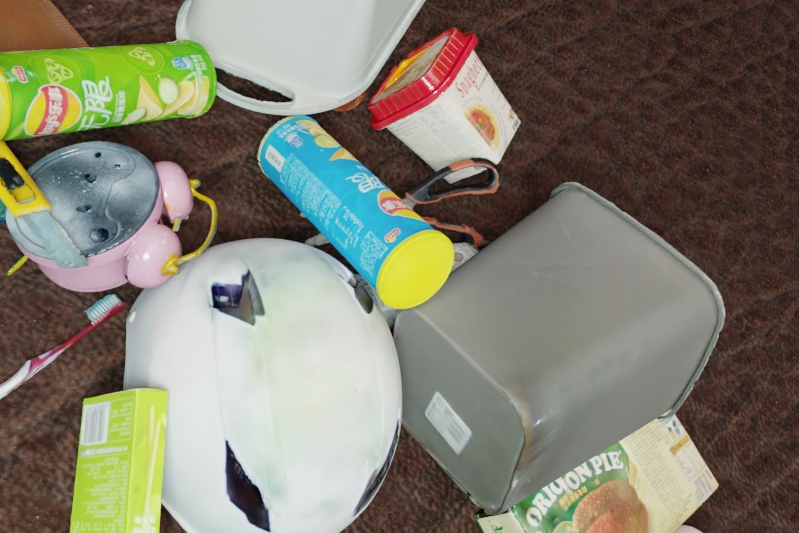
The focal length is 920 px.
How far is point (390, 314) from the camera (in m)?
0.831
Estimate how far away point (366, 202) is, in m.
0.748
